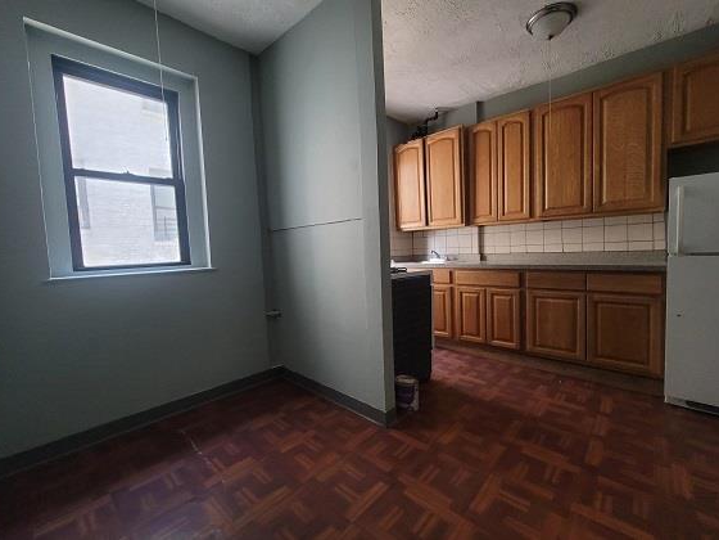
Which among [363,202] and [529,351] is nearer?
[363,202]

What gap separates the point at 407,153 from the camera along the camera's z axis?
152 inches

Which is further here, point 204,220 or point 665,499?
point 204,220

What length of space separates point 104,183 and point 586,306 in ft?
11.7

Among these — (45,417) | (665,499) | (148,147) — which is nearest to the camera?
(665,499)

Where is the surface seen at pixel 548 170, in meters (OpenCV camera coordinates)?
(1.71, -0.90, 2.91)

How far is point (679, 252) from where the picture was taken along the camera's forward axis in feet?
6.61

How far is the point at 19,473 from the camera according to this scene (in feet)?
5.29

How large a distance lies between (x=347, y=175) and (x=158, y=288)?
1485 mm

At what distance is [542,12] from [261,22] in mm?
1897

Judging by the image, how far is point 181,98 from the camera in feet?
7.39

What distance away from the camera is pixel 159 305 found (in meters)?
2.11

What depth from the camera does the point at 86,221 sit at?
191 centimetres

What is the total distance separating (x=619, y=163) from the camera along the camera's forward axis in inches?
102

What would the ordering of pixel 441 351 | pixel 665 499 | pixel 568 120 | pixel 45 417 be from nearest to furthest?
1. pixel 665 499
2. pixel 45 417
3. pixel 568 120
4. pixel 441 351

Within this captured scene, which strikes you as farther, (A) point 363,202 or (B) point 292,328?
(B) point 292,328

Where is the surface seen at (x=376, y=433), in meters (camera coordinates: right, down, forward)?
(0.10, 0.97, 1.88)

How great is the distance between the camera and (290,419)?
2.08 meters

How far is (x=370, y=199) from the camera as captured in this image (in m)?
1.91

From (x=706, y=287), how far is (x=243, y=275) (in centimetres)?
309

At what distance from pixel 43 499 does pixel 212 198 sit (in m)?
1.90

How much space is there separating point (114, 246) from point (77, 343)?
63 cm

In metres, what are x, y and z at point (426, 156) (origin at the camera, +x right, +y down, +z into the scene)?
(0.77, -1.31, 3.67)
